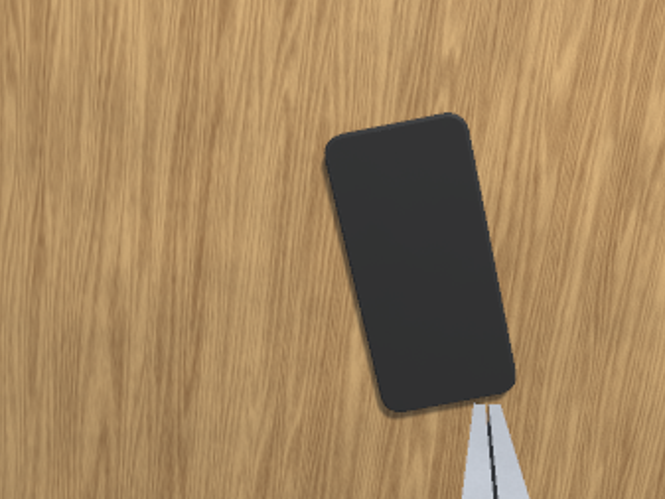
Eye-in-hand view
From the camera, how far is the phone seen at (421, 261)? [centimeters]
29.0 centimetres from the camera.
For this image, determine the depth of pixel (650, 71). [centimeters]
Around 25.0 centimetres.
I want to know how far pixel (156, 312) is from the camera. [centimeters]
33.3 centimetres or so.
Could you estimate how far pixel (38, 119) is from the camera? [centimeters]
The camera is 31.5 centimetres from pixel (38, 119).
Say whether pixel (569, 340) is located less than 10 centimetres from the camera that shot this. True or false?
false
